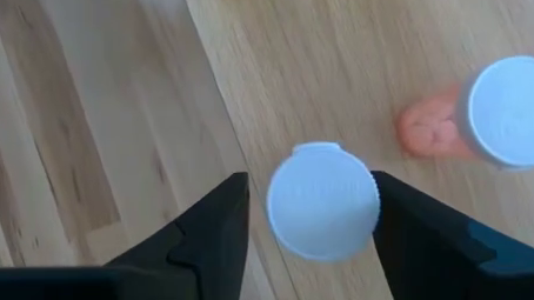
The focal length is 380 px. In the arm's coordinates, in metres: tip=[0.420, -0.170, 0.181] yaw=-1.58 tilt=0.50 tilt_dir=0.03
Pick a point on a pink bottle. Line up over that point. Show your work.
Pink bottle: pixel (324, 201)
Where the gripper would land: (315, 186)
Offset right in the image ≈ 0.000 m
Offset up in the image ≈ -0.003 m
Image right, in the arm's axes = (cos(yaw), sin(yaw)) = (cos(-1.58), sin(-1.58)) = (-0.009, -1.000)
Image up, in the arm's axes = (-sin(yaw), cos(yaw)) = (1.000, -0.009)
Move = offset right * image right + offset up * image up = 0.000 * (-0.009, -1.000) + (-0.003) * (1.000, -0.009) = (-0.003, 0.000) m
Target = tip + move = (0.420, -0.170) + (-0.003, 0.000) = (0.417, -0.170) m
Length of the move = sqrt((-0.003)^2 + 0.000^2) = 0.003 m
Lined up to begin with (within 0.02 m)? 0.003 < 0.02, so yes
